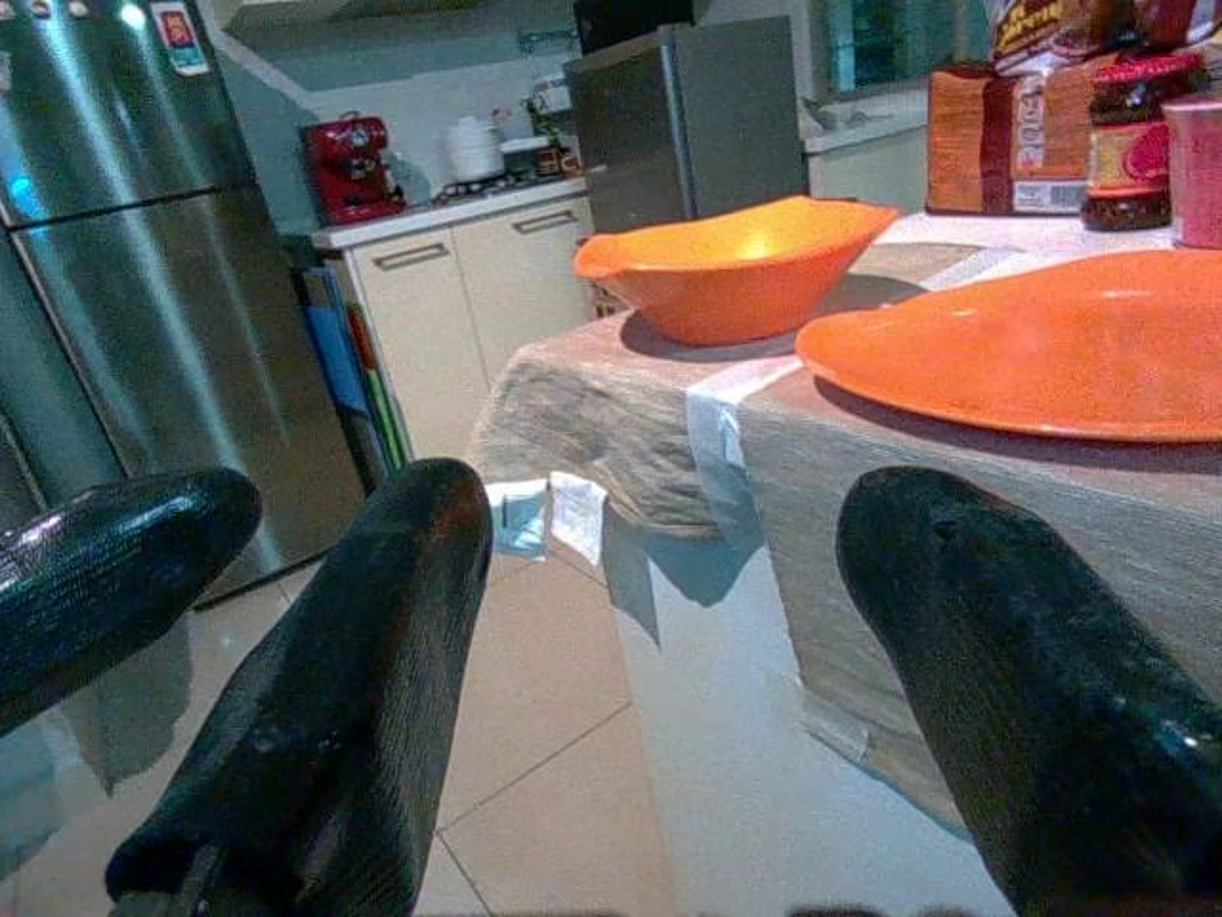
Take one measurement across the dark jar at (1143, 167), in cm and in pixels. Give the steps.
Real size ~ 10.5 cm
Edges: (1139, 227), (1152, 57)
Size in pixels = sqrt((1152 - 1139)**2 + (227 - 57)**2) = 170 px
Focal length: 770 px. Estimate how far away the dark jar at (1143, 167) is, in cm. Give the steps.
Depth = focal length * real size / size in pixels = 770 * 10.5 / 170 = 47.6 cm
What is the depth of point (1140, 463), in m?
0.227
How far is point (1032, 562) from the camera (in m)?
0.073
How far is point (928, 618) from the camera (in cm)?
8.2
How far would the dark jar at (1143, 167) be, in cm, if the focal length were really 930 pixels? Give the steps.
Depth = focal length * real size / size in pixels = 930 * 10.5 / 170 = 57.4 cm
